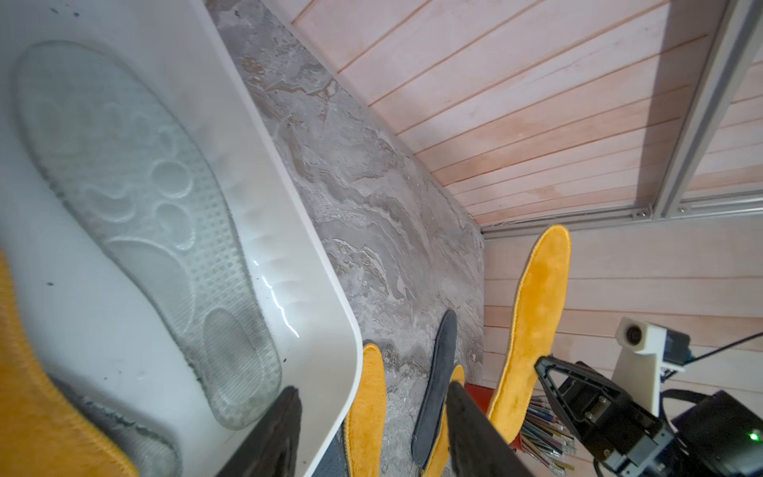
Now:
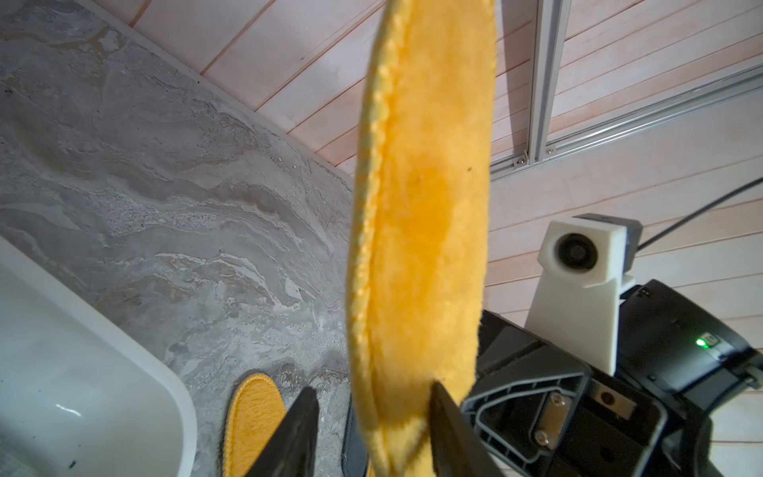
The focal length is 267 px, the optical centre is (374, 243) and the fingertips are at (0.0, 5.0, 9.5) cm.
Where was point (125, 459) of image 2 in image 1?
[315, 367]
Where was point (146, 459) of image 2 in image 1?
[330, 371]
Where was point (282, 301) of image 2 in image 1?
[394, 294]
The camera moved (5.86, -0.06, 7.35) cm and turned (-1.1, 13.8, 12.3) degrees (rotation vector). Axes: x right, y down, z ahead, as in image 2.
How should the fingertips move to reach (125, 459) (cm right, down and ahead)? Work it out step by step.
Match in image 1: (315, 367)
Lens distortion: small
With the camera's turn undone = (315, 367) rotated by (1.1, -13.8, -12.3) degrees = (274, 387)
Disparity in x = 274 - 125 = 149 px
Pixels from centre = 274 - 374 = -100 px
Depth = (focal length · move right - pixels from centre · move ahead) / disparity = (267 · 5.86 - (-100) · 7.35) / 149 = (1564.62 - (-735)) / 149 = 2299.62 / 149 = 15.4 cm
Right of the camera ≈ -14.5 cm
Down from the camera ≈ 11.7 cm
Offset = (right, down, depth) - fingertips = (-14.5, 11.7, 15.4) - (0.0, 5.0, 9.5) = (-14.5, 6.7, 5.9) cm
Would closing now pinch that exact spot? no
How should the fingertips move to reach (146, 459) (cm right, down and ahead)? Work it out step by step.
Match in image 1: (330, 371)
Lens distortion: small
With the camera's turn undone = (330, 371) rotated by (1.1, -13.8, -12.3) degrees = (291, 386)
Disparity in x = 291 - 146 = 145 px
Pixels from centre = 291 - 374 = -83 px
Depth = (focal length · move right - pixels from centre · move ahead) / disparity = (267 · 5.86 - (-83) · 7.35) / 145 = (1564.62 - (-610.05)) / 145 = 2174.67 / 145 = 15.0 cm
Right of the camera ≈ -12.9 cm
Down from the camera ≈ 11.4 cm
Offset = (right, down, depth) - fingertips = (-12.9, 11.4, 15.0) - (0.0, 5.0, 9.5) = (-12.9, 6.4, 5.5) cm
Would closing now pinch that exact spot? no
